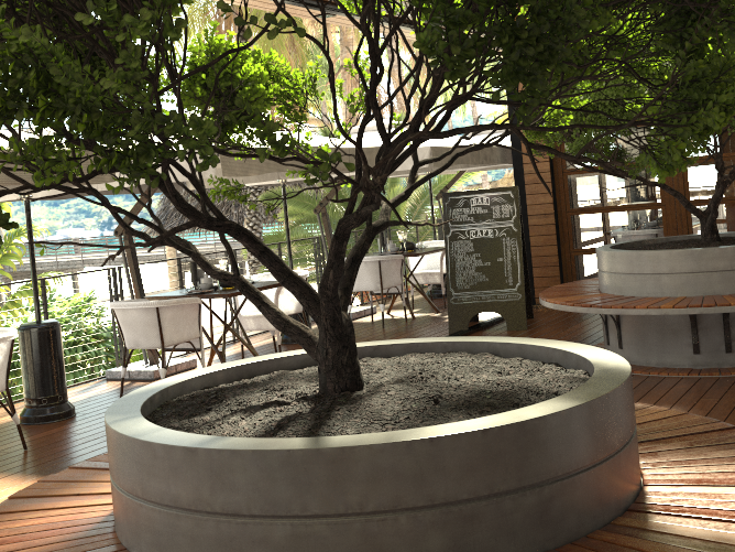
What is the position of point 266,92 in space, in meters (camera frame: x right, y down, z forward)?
(-0.41, -0.75, 3.94)

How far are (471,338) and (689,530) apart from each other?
1.38 meters

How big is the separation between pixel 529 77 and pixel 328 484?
3.51 feet

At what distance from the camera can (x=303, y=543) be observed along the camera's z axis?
235 cm

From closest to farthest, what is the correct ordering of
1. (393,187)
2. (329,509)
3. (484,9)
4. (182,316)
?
(484,9)
(329,509)
(182,316)
(393,187)

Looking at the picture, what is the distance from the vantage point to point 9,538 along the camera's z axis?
2.91m

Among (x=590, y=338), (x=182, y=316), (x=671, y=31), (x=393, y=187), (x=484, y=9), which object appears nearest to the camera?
(x=484, y=9)

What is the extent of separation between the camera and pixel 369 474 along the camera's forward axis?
7.60 ft

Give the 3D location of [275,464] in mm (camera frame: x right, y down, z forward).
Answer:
(-218, 444, 2344)

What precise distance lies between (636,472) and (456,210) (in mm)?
7171

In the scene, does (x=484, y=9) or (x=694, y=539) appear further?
(x=694, y=539)

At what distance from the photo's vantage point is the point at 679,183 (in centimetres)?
1032

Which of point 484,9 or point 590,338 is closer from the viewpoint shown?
point 484,9

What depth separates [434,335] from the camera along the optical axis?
31.8 feet

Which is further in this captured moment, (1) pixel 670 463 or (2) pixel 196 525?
(1) pixel 670 463

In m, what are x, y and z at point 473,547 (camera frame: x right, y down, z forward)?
(0.25, 0.64, 2.36)

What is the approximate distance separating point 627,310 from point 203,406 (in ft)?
13.8

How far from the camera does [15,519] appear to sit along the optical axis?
3.09 meters

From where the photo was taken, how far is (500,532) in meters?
2.38

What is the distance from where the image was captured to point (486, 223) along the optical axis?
9772mm

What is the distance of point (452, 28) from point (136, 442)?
1450 mm

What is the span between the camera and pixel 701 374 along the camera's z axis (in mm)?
6715

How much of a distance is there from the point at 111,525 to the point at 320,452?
0.97 meters
